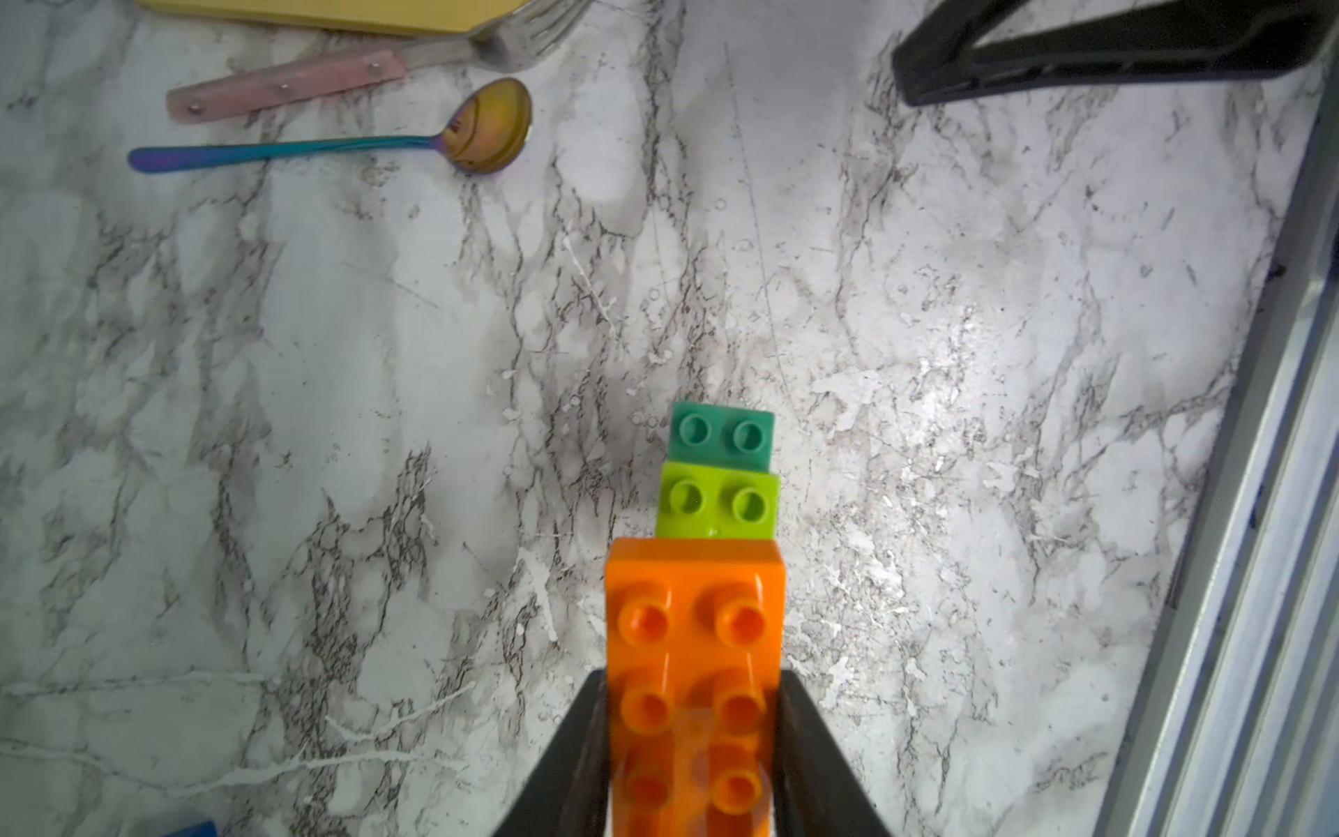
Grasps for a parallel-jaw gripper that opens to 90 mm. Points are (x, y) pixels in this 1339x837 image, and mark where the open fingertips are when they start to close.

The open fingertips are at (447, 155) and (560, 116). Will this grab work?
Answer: No

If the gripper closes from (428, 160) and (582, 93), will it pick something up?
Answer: No

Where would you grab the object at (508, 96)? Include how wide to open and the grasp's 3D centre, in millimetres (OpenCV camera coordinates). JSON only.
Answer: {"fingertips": [[481, 74], [497, 201]], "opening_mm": 56, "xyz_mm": [-92, -128, 221]}

